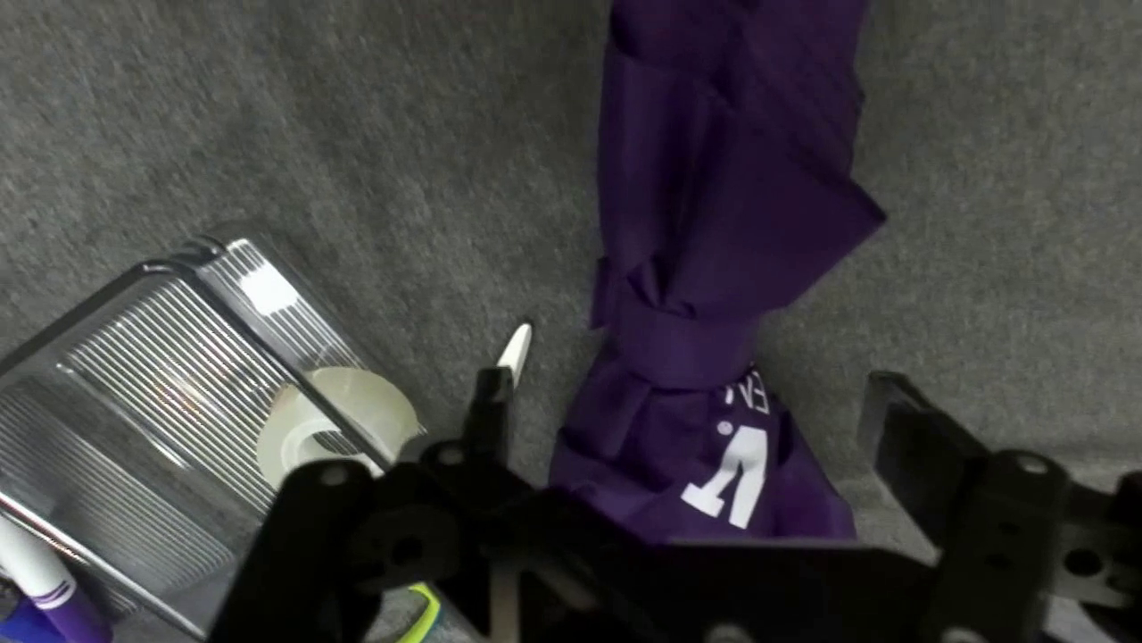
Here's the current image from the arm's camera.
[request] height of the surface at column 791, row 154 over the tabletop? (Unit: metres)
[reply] approximately 0.055 metres
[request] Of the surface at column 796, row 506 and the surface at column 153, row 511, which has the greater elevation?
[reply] the surface at column 796, row 506
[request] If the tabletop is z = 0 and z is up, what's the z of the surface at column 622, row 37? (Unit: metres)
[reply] approximately 0.039 metres
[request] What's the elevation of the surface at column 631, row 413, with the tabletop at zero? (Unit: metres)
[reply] approximately 0.047 metres
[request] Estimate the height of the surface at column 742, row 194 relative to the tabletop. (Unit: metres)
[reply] approximately 0.055 metres
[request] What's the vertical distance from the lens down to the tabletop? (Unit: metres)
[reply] approximately 0.208 metres
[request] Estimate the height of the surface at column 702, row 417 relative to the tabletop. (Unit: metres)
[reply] approximately 0.050 metres
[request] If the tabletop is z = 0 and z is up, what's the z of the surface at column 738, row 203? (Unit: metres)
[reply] approximately 0.055 metres
